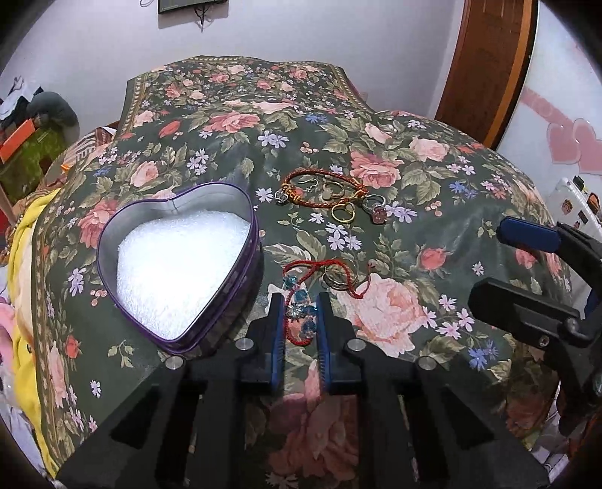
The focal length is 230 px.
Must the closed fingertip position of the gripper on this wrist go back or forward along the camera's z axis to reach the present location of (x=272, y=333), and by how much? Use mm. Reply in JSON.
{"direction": "back", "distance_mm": 42}

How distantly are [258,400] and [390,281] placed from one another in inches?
4.26

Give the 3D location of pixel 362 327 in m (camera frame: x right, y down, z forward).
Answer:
(0.034, 0.048, 0.122)

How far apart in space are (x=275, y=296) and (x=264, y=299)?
0.056ft

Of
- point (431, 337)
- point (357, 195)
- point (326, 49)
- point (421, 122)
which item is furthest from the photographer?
point (326, 49)

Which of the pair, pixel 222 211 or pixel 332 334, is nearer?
pixel 332 334

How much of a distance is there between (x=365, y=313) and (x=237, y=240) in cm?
8.3

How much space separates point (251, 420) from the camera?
0.265 ft

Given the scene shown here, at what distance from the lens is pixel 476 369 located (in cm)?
8.9

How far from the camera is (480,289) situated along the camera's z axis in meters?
0.070

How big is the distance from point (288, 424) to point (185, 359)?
5.6 centimetres

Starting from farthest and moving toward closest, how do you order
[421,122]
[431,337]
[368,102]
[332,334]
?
[368,102], [421,122], [431,337], [332,334]

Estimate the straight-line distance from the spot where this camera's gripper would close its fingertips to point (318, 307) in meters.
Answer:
0.021

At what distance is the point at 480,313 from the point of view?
0.229ft

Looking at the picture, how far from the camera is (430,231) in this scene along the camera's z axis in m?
0.159

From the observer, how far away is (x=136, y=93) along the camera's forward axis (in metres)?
0.411

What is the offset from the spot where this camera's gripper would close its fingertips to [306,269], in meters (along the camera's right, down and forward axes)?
(0.003, -0.018, 0.013)

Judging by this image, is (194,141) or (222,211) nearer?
(222,211)

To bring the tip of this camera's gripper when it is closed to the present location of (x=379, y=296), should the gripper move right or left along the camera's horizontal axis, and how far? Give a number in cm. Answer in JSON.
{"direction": "right", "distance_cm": 4.9}

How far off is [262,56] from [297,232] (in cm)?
150.9

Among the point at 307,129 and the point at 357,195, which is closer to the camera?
the point at 357,195

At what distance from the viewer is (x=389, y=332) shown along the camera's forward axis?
0.120 m

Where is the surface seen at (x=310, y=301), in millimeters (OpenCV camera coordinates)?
(5, 34, 130)

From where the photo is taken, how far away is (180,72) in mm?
475

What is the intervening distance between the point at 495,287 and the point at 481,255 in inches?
3.77

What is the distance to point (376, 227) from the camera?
0.583 ft

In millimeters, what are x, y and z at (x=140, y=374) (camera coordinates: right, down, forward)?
(-84, 69, 83)
